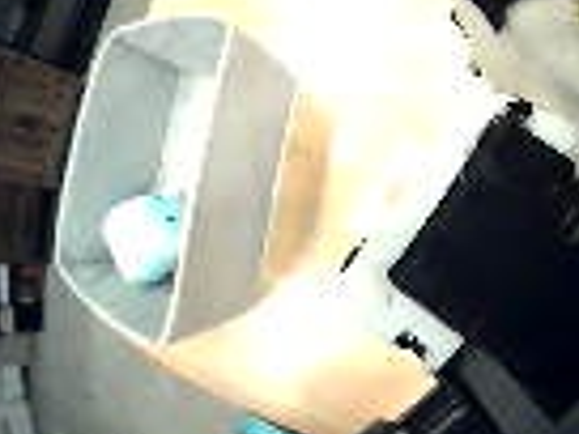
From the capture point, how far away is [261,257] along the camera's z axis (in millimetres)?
431

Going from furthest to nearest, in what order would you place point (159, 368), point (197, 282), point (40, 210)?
point (40, 210)
point (159, 368)
point (197, 282)

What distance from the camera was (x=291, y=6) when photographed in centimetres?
41.4

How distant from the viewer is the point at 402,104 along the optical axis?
354 millimetres

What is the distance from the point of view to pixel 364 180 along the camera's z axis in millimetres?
380

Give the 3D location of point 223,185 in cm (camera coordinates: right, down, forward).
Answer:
(-6.6, -3.0, 32.0)

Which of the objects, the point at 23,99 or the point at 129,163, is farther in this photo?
the point at 23,99

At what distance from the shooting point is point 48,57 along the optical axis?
198.6cm

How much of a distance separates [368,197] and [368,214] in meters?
0.020

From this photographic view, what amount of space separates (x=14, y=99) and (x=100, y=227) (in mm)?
2026

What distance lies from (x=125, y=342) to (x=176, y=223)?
1700 millimetres

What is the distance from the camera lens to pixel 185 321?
12.57 inches

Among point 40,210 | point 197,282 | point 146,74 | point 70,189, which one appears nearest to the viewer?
point 197,282

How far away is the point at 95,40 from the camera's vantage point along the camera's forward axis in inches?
78.77

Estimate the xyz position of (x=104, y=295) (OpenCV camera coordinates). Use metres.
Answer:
(-0.232, 0.111, 0.389)

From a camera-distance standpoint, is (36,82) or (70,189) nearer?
(70,189)

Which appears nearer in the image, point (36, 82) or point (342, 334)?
point (342, 334)

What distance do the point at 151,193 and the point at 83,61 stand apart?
7.619ft

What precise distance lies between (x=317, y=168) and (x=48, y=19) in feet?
9.271

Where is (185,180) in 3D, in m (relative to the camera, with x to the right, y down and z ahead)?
(-0.163, -0.051, 0.493)

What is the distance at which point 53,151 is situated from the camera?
196.8 centimetres

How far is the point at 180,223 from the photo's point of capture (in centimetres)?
43.9

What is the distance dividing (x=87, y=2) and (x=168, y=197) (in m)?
2.814
